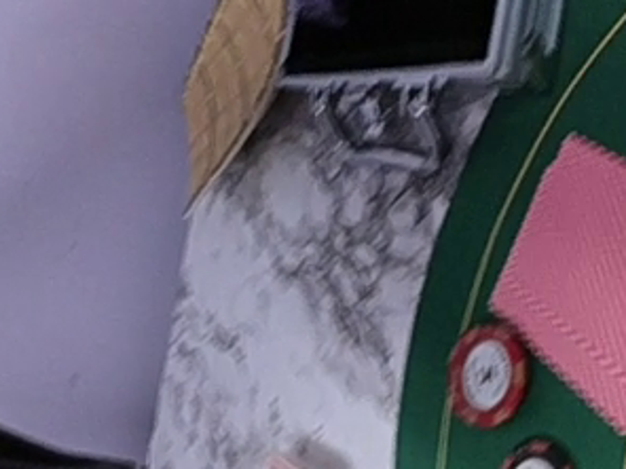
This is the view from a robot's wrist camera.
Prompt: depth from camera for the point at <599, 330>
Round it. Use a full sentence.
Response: The camera sees the point at <599, 330> at a depth of 9 inches.

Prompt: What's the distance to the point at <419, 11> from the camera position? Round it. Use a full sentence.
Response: The point at <419, 11> appears at a camera distance of 13 inches.

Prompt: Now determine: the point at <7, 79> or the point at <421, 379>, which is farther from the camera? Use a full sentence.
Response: Of the point at <7, 79> and the point at <421, 379>, the camera is farther from the point at <7, 79>.

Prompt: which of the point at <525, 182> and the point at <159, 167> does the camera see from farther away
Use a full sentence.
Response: Comparing the point at <525, 182> with the point at <159, 167>, the object at greater depth is the point at <159, 167>.

